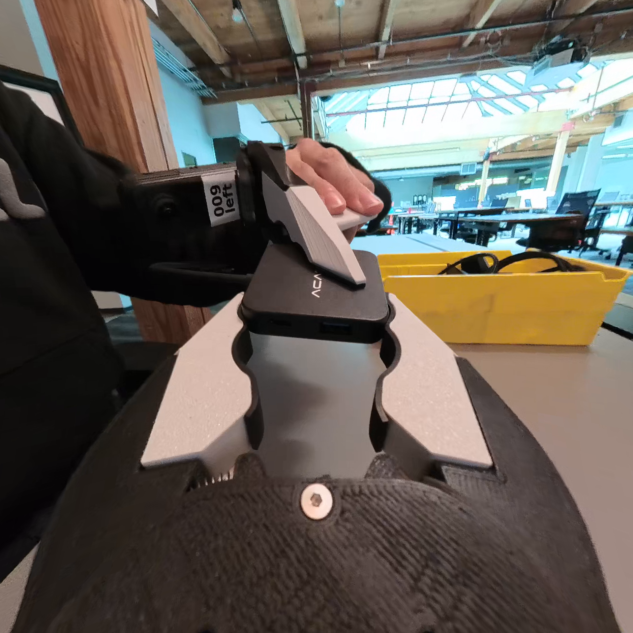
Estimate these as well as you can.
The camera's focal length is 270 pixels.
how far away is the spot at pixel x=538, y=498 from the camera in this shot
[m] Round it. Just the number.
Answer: 0.05
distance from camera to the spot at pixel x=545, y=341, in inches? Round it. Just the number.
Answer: 14
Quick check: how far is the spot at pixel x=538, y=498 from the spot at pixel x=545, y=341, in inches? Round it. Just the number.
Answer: 16
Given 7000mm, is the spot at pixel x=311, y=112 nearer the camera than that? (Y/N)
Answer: Y.
